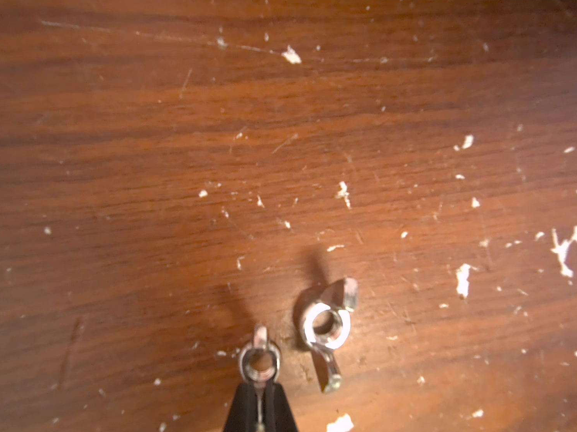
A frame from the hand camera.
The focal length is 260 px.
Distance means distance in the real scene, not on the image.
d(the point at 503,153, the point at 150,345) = 163 mm
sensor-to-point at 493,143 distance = 126 mm
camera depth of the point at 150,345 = 85 mm
